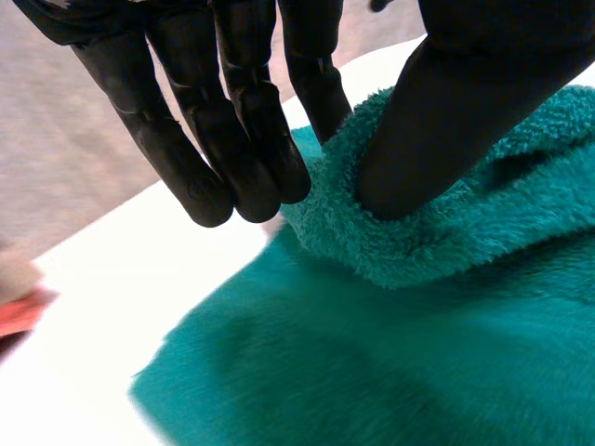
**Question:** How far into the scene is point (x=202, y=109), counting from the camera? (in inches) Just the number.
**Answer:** 4.9

